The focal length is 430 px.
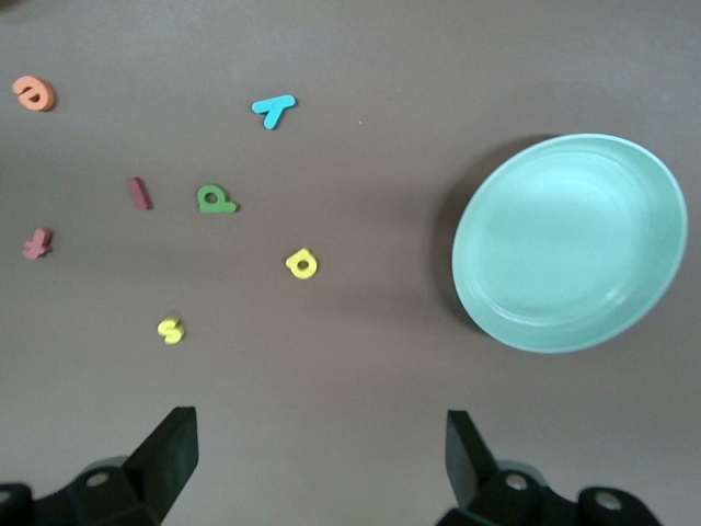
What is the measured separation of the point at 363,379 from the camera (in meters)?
0.443

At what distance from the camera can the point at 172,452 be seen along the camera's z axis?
0.129m

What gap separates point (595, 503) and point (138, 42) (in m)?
0.401

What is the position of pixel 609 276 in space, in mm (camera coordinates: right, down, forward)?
(239, 11, 393)

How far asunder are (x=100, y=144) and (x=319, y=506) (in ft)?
1.505

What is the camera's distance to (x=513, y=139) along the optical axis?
14.02 inches

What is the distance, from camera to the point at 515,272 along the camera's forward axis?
1.287 feet

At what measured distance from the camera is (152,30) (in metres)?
0.330

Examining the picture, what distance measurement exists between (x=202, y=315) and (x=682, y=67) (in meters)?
0.469

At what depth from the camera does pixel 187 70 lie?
1.116ft

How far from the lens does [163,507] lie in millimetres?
124

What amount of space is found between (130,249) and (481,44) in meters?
0.353

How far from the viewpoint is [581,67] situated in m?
0.336

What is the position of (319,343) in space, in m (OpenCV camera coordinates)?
(-0.034, 0.080, 0.428)

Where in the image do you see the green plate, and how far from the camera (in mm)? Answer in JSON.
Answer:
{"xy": [564, 241], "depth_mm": 382}

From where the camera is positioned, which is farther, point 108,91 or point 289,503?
point 289,503

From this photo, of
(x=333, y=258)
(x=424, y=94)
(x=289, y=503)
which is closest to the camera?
(x=424, y=94)

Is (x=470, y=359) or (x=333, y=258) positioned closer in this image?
(x=333, y=258)
